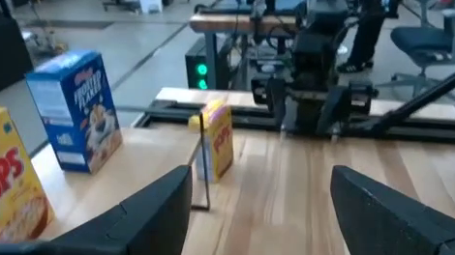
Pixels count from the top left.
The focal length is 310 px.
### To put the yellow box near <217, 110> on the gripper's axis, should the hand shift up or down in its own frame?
down

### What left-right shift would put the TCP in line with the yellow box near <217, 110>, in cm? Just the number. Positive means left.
4.5

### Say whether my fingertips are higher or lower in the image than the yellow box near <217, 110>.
lower

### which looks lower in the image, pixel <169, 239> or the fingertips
pixel <169, 239>

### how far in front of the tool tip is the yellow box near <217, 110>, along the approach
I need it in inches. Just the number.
16.0

